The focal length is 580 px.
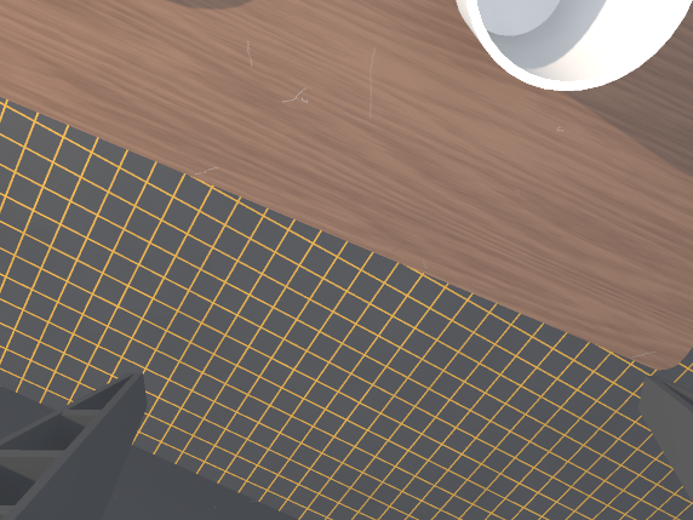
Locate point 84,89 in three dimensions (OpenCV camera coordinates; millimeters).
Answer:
(-122, -79, 267)

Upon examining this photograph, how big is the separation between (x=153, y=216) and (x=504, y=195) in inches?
6.94

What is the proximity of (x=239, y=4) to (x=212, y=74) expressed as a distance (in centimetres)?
3.3

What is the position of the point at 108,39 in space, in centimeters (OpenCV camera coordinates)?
(-10.7, -9.9, 25.8)

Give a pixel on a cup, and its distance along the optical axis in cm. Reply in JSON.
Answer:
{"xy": [574, 13], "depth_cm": 23.1}

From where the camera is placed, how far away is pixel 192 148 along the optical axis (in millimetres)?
278

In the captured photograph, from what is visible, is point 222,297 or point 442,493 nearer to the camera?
point 222,297

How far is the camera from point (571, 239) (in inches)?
11.60

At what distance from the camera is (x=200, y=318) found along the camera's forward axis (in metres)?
0.32

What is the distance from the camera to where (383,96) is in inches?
10.52

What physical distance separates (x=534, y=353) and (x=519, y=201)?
0.295 feet

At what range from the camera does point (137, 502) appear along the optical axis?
54.3cm

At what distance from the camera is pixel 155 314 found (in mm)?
315

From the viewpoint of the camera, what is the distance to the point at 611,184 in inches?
11.15

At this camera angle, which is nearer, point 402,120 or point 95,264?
point 402,120

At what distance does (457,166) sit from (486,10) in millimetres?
70

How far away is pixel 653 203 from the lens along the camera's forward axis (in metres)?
0.29

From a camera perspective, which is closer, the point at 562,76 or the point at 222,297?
the point at 562,76
